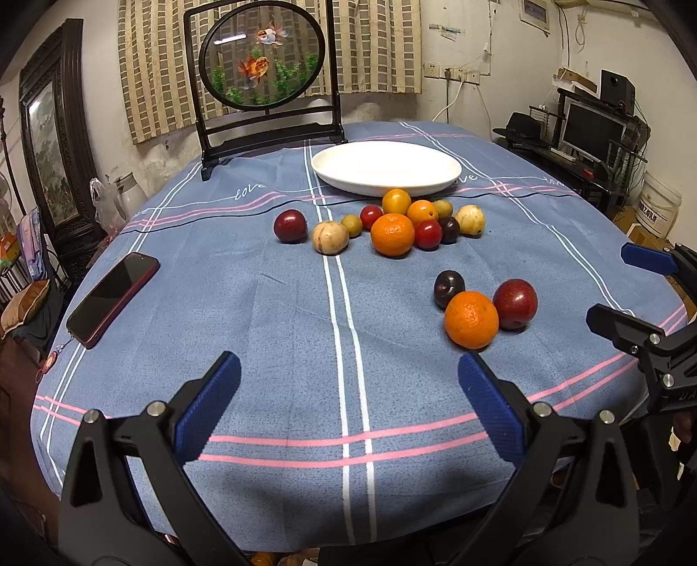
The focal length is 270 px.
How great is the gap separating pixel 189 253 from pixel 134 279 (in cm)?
8.6

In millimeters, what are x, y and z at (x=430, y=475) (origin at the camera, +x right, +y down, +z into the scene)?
(45, 110, 112)

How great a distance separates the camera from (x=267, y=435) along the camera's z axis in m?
0.139

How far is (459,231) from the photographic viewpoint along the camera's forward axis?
0.290m

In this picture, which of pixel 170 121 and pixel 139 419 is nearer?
pixel 139 419

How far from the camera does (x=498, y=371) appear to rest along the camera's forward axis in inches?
6.49

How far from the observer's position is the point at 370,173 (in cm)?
44.4

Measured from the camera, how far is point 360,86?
1.010m

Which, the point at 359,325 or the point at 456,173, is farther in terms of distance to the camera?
the point at 456,173

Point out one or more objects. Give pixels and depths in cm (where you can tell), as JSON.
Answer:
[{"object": "dark red plum", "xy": [290, 225], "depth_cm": 29.0}, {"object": "phone", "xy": [112, 298]}, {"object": "white plate", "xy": [386, 168], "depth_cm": 46.4}, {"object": "pale round fruit", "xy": [330, 237], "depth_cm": 27.5}, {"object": "framed goldfish screen", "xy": [262, 83], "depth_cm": 49.0}]

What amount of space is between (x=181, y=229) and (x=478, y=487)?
0.458 metres

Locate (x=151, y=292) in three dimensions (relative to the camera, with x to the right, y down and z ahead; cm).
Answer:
(-23.6, 1.9, 25.8)

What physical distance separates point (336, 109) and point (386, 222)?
18.77 inches

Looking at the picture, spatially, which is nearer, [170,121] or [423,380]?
[423,380]

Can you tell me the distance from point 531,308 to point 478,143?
59.8cm

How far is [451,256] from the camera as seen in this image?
27.2cm

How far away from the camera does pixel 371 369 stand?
0.562 feet

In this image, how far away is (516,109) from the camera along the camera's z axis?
44.91 inches
